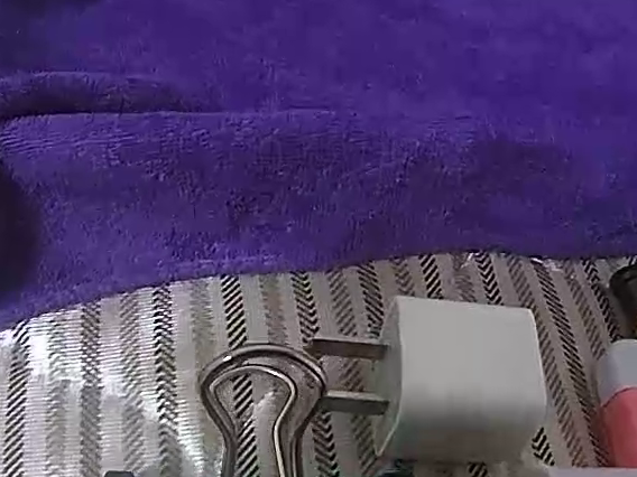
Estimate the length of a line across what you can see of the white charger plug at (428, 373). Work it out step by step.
Real size ≈ 3.0 cm
Opposite edges: (428, 299), (428, 460)
Size in pixels = 460 − 299 = 161 px
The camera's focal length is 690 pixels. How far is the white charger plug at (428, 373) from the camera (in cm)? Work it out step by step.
Distance from the camera = focal length × real size / size in pixels = 690 × 3.0 / 161 = 12.9 cm
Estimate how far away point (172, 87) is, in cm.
16.8
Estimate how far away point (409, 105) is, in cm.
18.3
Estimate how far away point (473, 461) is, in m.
0.133
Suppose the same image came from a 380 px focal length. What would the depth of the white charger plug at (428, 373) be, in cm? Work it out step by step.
Distance from the camera = focal length × real size / size in pixels = 380 × 3.0 / 161 = 7.1 cm
